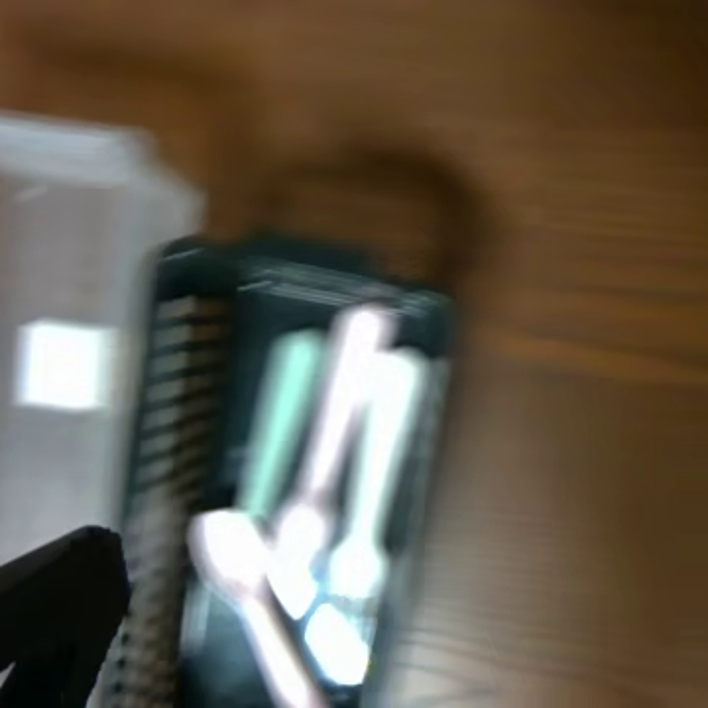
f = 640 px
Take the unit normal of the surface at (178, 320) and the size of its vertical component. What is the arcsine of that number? roughly 16°
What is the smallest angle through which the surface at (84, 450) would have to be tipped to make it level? roughly 1°
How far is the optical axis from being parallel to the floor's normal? roughly 10°
